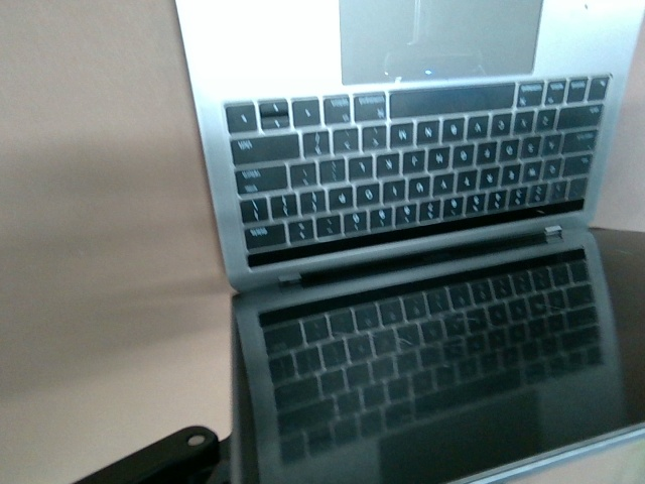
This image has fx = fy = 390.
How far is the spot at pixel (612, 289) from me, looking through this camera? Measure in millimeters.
236 mm
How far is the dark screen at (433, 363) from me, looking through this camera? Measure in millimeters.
184 mm
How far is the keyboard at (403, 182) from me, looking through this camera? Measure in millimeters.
267 mm
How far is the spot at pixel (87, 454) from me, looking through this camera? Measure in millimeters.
290 mm
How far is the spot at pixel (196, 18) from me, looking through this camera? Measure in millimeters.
198 mm
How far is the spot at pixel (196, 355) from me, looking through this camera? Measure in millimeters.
282 mm
